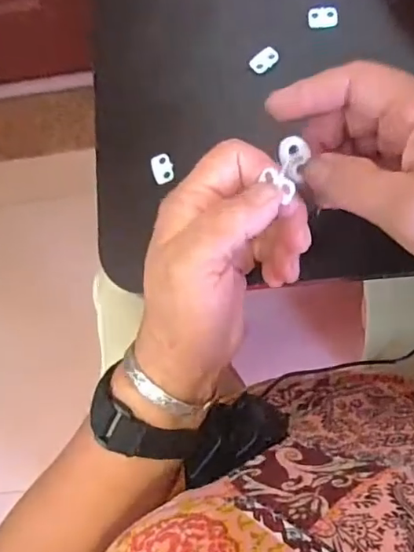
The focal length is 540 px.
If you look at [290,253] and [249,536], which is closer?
[249,536]

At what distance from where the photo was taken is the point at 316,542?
200 mm

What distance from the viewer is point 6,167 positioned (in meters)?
1.359

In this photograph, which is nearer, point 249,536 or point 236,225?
point 249,536

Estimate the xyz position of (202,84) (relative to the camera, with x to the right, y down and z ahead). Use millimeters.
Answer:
(-2, -125, 370)

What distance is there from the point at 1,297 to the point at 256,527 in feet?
4.261

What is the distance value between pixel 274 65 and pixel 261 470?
0.848 ft

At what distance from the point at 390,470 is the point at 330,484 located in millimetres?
29

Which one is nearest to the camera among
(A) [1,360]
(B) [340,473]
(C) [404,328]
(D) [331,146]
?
(B) [340,473]

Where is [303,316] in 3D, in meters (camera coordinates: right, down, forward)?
(0.199, 0.086, 1.083)

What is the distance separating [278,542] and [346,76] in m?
0.202

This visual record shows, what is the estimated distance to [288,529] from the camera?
0.679 feet

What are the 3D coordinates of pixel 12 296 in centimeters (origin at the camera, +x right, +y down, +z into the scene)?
(-48.9, 5.8, 140.8)

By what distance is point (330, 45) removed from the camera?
1.200 feet

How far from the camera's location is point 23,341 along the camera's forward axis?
4.726 ft

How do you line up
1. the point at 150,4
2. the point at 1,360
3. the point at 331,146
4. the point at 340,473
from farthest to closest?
the point at 1,360, the point at 150,4, the point at 331,146, the point at 340,473

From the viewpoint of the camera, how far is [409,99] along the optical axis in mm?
232

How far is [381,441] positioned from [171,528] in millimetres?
132

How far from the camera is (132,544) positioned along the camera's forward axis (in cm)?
22.2

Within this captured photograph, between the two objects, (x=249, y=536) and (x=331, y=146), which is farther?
(x=331, y=146)

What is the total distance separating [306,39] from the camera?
0.367m

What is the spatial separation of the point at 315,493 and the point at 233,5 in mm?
311

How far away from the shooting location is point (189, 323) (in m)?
0.245
